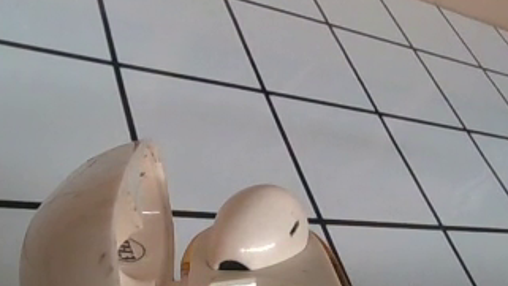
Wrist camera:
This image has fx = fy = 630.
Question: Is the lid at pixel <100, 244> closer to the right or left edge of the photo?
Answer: left

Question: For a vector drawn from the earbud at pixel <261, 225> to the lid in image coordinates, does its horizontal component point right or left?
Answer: left

